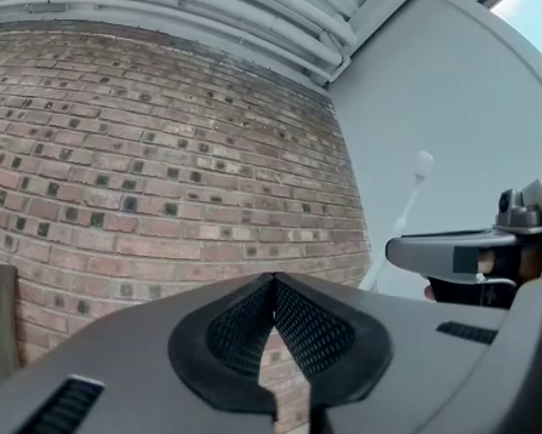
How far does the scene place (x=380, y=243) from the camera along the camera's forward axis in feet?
2.855

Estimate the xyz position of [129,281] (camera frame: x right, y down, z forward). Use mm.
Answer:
(-356, 177, 396)

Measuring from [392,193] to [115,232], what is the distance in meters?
1.120

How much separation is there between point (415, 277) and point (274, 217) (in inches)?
27.77

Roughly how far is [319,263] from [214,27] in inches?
48.62

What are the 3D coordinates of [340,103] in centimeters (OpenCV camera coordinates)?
(50.2, -80.0, 110.3)

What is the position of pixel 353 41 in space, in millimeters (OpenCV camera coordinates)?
(473, -963, 688)

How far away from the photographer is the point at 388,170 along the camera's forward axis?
0.842m

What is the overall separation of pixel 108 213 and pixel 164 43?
2.901ft

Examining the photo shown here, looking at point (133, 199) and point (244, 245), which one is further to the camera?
point (244, 245)

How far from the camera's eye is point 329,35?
2.827 feet

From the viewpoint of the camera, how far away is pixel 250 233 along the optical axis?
0.598 metres

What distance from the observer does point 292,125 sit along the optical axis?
85.4 centimetres

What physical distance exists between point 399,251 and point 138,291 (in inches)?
21.28

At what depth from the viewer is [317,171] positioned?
0.846m

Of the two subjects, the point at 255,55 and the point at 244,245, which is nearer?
the point at 244,245

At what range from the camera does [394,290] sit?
2.565 feet

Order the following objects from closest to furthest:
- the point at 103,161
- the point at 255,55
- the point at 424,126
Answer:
the point at 103,161 < the point at 424,126 < the point at 255,55

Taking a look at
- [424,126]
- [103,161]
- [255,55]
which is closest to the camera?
[103,161]

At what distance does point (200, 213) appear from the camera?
20.97 inches

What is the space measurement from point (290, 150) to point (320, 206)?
0.289 meters

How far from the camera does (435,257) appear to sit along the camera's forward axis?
0.347 ft

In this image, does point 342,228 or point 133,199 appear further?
point 342,228
